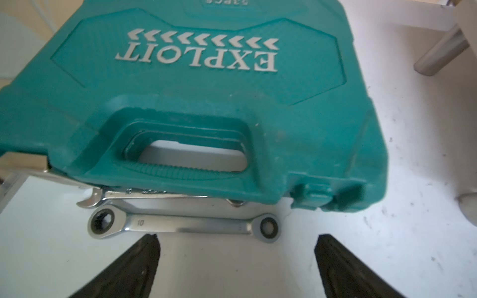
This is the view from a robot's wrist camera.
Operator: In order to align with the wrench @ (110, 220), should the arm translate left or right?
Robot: left
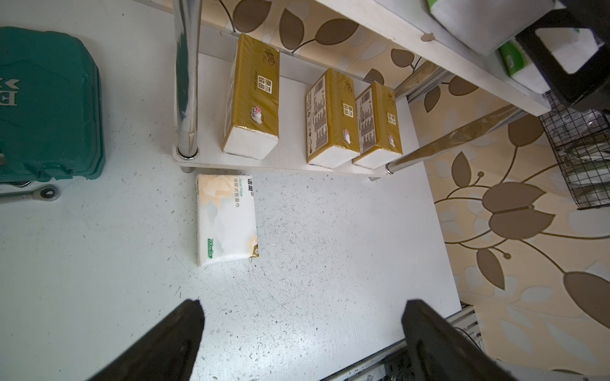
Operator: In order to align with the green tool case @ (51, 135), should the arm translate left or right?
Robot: left
